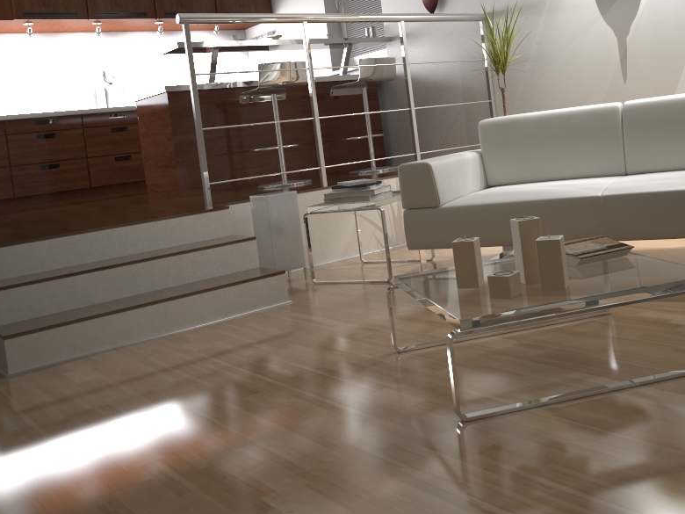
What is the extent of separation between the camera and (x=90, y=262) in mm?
3624

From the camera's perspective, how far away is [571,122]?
11.9ft

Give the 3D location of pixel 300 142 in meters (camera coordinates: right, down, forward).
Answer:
(-0.33, -0.89, 5.98)

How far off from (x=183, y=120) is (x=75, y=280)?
2338mm

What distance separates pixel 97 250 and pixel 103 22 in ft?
13.1

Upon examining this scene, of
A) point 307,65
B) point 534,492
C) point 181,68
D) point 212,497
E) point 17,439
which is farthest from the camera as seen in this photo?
point 181,68

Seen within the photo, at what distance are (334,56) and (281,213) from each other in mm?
3330

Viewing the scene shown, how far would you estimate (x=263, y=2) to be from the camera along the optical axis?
7590 mm

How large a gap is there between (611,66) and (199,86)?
2831 mm

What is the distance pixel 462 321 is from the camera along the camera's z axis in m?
1.90

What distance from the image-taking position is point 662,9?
4183 millimetres

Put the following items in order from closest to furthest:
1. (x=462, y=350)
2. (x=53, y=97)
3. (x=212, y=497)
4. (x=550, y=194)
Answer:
(x=212, y=497) → (x=462, y=350) → (x=550, y=194) → (x=53, y=97)

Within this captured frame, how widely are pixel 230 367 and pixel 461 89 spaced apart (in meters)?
3.60

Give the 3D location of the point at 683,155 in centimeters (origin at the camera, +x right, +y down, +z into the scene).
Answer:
(154, -45, 336)

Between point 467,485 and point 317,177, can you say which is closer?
point 467,485

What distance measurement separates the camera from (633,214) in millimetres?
2947

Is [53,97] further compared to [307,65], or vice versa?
[53,97]

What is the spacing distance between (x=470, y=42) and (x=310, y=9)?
2179 mm

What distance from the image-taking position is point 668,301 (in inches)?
108

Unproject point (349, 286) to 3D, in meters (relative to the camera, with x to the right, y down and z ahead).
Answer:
(0.04, 0.14, 3.82)

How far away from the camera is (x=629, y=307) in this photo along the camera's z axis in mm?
2742

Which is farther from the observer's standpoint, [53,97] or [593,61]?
[53,97]

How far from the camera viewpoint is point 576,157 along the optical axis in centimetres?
361
